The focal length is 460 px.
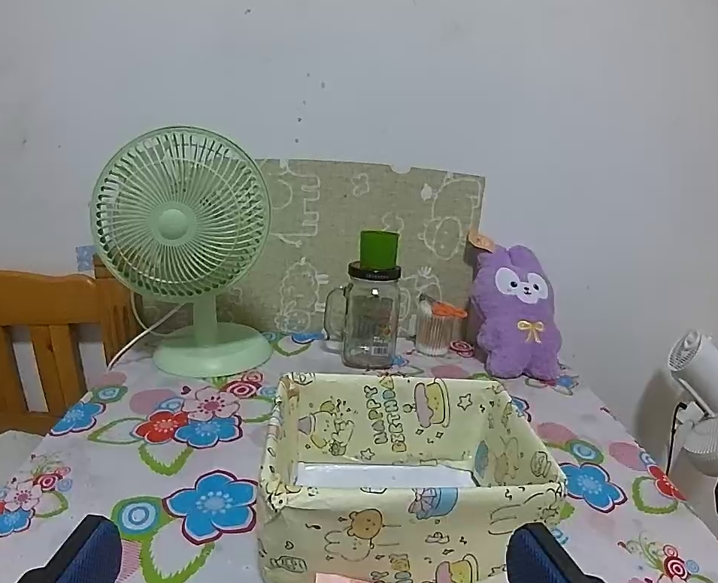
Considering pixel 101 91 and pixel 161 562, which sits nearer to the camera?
pixel 161 562

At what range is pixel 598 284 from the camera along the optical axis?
78.6 cm

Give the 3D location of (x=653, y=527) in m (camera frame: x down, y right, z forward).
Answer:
(0.205, 0.293, 0.336)

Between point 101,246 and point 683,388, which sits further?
point 683,388

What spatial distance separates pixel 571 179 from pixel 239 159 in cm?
55.6

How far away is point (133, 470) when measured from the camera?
1.219ft

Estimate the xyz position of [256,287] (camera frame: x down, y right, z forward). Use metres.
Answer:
(-0.009, -0.166, 0.748)

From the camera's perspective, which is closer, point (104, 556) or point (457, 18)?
point (104, 556)

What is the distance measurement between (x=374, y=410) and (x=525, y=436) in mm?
131

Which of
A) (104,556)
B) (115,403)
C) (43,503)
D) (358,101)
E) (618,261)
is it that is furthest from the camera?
(618,261)

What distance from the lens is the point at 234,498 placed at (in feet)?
1.163

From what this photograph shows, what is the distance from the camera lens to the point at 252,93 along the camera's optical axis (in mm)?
669

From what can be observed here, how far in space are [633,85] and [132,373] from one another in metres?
0.976

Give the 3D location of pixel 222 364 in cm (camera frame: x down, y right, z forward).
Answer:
(9.6, -18.2, 59.7)

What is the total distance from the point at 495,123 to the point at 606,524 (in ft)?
1.982

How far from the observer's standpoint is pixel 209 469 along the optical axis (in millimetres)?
390

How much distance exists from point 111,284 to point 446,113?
1.978 ft

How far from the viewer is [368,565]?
249 millimetres

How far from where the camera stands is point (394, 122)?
0.699 m

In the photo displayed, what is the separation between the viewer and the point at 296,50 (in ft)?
2.153

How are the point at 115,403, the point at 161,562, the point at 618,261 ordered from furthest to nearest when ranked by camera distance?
the point at 618,261, the point at 115,403, the point at 161,562

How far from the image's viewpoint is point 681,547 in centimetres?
30.6

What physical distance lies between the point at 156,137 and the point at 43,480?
0.381 meters
